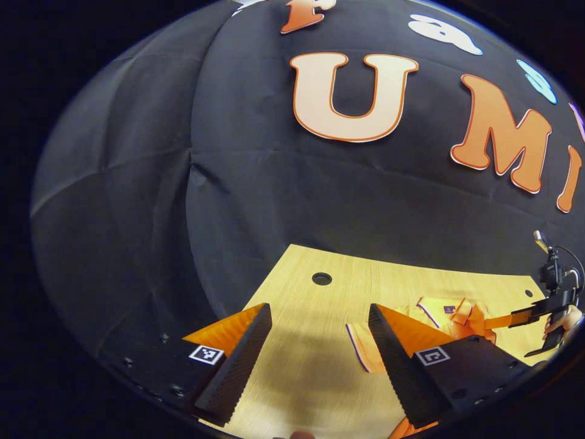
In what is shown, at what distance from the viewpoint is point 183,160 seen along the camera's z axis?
0.484m

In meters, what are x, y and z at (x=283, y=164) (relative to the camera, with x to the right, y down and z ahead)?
(-0.027, -0.168, 0.505)

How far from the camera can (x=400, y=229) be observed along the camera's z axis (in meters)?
0.473

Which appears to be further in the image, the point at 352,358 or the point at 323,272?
the point at 323,272

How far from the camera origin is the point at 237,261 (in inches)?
24.31

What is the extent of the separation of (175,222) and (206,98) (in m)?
0.421

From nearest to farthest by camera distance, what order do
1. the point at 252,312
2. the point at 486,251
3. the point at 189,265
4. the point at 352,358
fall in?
the point at 252,312 < the point at 352,358 < the point at 486,251 < the point at 189,265

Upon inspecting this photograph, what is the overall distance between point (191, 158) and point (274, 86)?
0.327 metres

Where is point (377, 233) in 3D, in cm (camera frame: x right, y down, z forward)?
(23.6, 4.5, 50.5)

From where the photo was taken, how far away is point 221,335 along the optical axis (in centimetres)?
9.6

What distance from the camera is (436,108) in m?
0.285

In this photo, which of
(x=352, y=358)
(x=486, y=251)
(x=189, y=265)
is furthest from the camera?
(x=189, y=265)

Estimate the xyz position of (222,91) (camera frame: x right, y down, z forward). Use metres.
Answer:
(-0.218, -0.410, 0.414)

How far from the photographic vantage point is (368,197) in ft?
1.531

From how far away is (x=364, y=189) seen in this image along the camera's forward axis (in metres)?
0.461

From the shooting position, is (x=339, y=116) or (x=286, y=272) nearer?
(x=339, y=116)

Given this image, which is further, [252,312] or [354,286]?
[354,286]

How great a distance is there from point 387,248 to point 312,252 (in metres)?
0.232

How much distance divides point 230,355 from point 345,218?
48.5 centimetres

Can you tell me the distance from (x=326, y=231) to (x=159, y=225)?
49.1cm

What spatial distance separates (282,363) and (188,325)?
50.1 cm

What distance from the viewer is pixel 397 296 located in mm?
415

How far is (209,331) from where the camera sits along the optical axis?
3.85 inches
